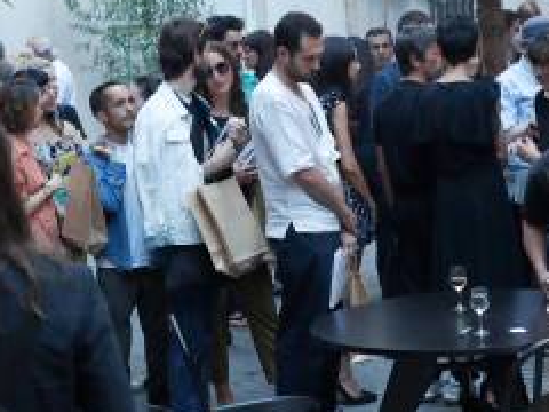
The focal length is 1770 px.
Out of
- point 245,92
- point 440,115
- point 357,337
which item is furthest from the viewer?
point 245,92

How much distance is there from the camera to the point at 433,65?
26.3ft

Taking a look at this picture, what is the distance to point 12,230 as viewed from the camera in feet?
12.3

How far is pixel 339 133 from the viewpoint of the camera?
858cm

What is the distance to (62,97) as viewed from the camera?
1462cm

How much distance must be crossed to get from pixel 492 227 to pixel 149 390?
2.15 m

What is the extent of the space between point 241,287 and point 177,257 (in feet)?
1.15

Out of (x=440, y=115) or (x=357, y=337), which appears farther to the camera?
(x=440, y=115)

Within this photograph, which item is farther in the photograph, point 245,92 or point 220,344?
point 245,92

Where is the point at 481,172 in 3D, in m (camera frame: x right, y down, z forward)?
(0.91, -0.15, 7.73)

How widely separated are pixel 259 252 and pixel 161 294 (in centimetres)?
83

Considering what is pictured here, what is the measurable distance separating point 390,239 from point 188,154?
1.39 meters

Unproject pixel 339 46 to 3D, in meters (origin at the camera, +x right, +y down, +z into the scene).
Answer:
(0.33, -0.82, 9.08)

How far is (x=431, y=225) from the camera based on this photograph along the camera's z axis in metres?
8.07

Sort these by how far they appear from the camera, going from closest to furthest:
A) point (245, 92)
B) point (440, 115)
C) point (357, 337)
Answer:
point (357, 337)
point (440, 115)
point (245, 92)

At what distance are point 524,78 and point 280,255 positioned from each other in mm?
2953

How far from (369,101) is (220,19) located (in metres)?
1.22

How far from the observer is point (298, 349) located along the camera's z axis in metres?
7.60

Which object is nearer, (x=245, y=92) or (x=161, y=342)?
(x=161, y=342)

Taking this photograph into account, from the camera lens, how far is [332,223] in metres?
7.66

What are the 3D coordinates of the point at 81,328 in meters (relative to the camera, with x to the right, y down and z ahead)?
(-0.39, 0.25, 3.67)

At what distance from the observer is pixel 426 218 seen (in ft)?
26.6

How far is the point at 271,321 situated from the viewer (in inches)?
326
